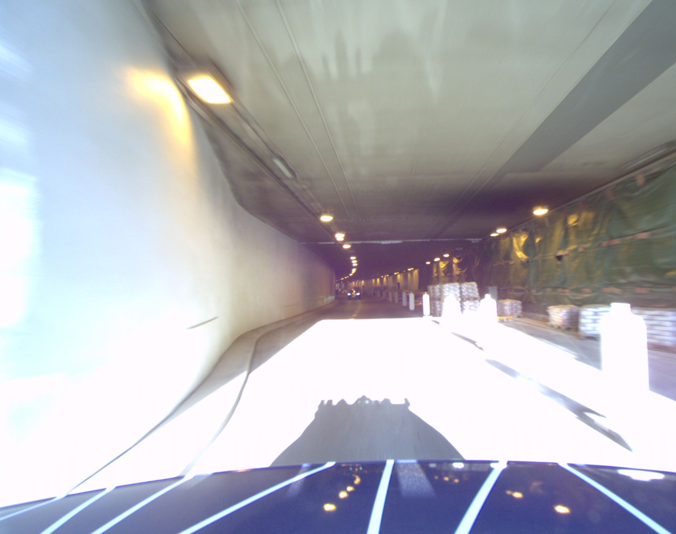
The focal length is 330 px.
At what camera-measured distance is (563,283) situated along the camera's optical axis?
436 inches

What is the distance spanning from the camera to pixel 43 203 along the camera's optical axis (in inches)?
106

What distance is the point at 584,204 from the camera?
9882 millimetres

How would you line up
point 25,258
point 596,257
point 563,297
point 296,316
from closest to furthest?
point 25,258 < point 596,257 < point 563,297 < point 296,316

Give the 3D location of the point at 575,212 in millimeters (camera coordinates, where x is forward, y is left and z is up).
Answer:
(10541, -8223, 1920)

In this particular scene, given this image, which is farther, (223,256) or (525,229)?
(525,229)

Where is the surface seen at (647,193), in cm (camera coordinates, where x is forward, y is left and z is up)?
(725, -761, 184)

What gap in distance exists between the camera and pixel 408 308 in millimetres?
24539

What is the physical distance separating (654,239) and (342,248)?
1775cm

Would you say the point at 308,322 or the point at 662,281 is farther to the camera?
the point at 308,322

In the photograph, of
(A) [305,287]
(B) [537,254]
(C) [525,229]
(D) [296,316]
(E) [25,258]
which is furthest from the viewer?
(A) [305,287]

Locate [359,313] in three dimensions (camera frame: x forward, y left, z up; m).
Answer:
(22.24, -1.55, -3.10)

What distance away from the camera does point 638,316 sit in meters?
6.38

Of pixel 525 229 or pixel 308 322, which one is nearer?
pixel 525 229

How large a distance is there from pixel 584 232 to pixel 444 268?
21542 mm

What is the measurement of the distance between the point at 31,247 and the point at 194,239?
11.1 ft

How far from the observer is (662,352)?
226 inches

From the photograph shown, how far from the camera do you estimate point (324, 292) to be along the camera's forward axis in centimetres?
3132

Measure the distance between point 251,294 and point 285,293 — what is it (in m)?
4.42

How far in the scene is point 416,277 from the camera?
158ft

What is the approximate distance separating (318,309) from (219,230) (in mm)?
17653

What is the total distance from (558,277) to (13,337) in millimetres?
13547

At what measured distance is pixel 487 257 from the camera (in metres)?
20.2
